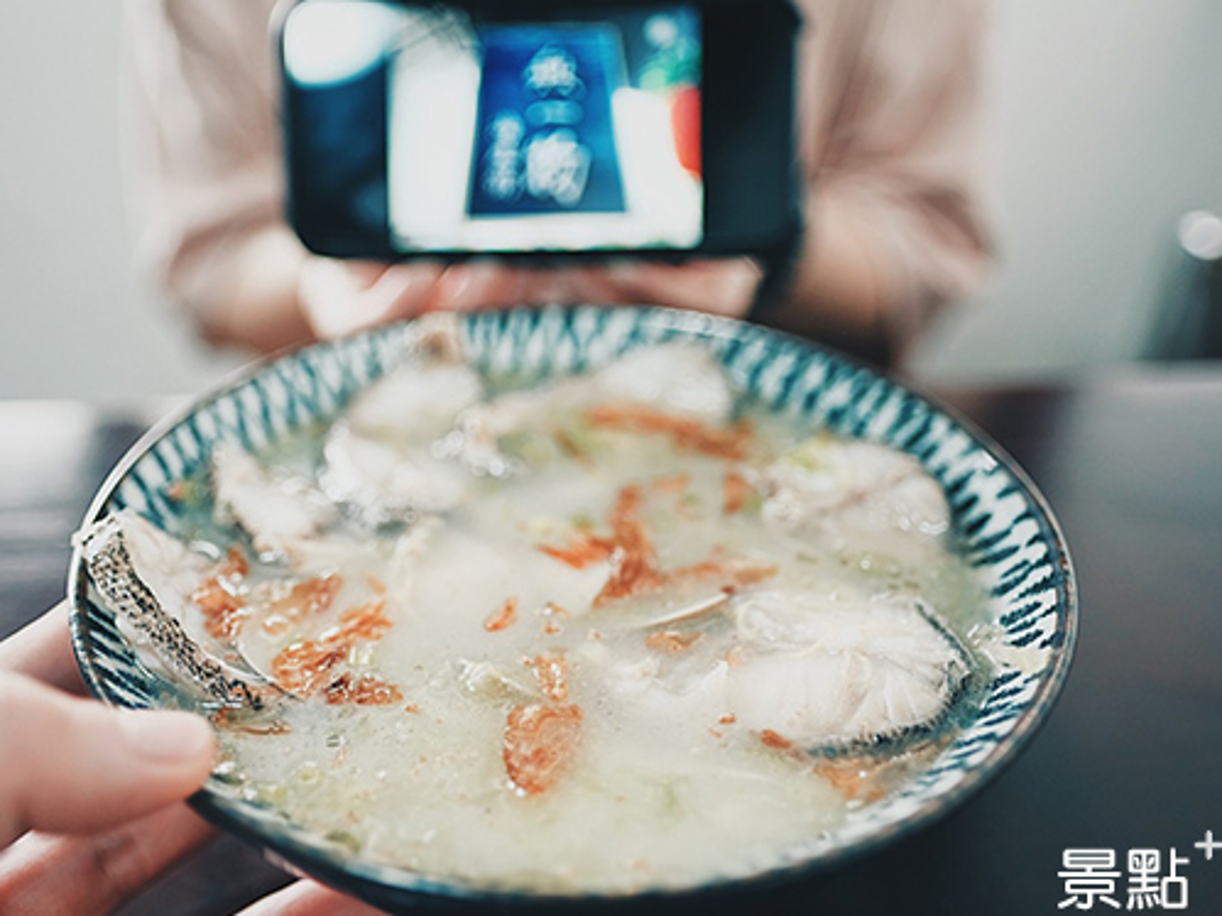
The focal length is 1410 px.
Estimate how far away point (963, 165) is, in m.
0.530
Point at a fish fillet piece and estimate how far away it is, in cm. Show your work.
Location: (598, 388)
Edges: (444, 442), (721, 371)
Size in pixels = √((721 - 444)² + (442 - 371)²) = 286 px
Real size ≈ 7.2 cm
Depth = focal length × real size / size in pixels = 1410 × 7.2 / 286 = 35.5 cm
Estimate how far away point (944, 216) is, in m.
0.541
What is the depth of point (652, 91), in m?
0.365
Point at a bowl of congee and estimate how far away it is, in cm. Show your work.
Location: (579, 611)
Edges: (72, 596), (1071, 625)
Size in pixels = √((1071 - 72)² + (625 - 596)²) = 999 px
Real size ≈ 20.5 cm
Depth = focal length × real size / size in pixels = 1410 × 20.5 / 999 = 28.9 cm
